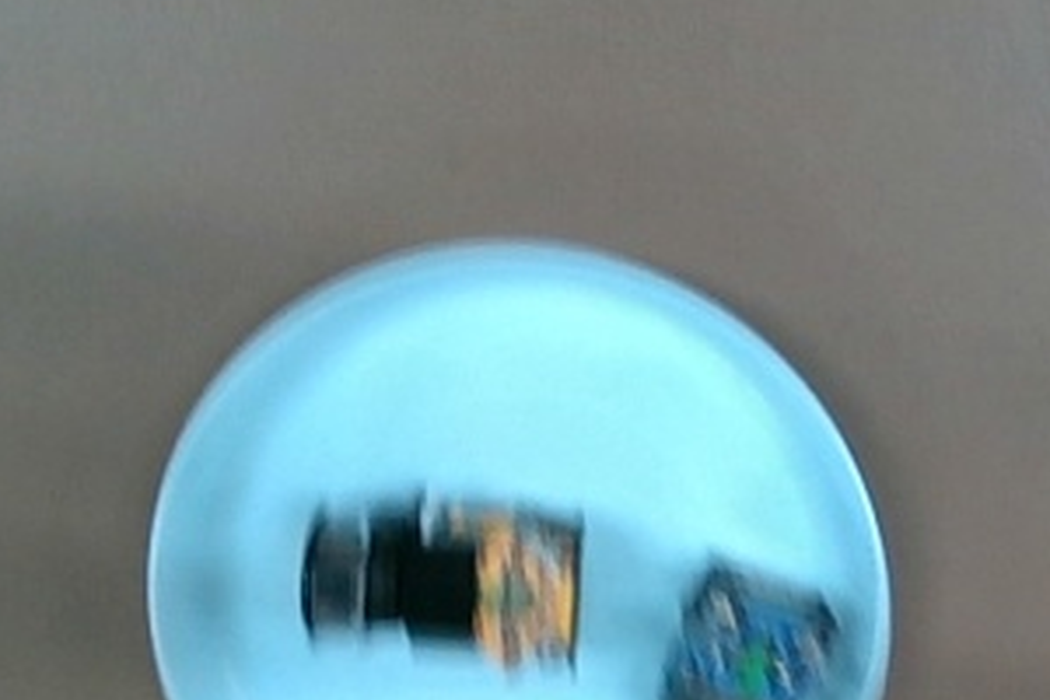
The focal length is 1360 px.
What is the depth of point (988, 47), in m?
0.318
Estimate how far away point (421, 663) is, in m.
0.359
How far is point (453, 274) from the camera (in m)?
0.328
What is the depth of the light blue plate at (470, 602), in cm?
34.0
